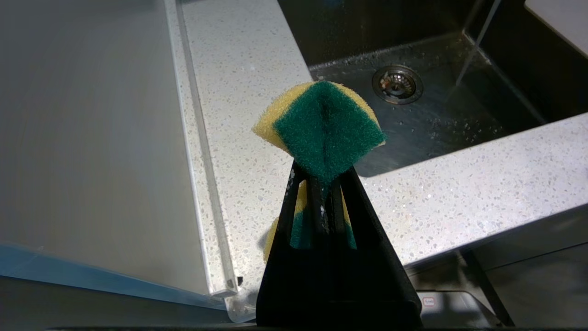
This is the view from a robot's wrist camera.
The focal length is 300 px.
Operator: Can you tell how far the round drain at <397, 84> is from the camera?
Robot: 70.7 centimetres
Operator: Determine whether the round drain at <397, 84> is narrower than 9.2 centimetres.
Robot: no
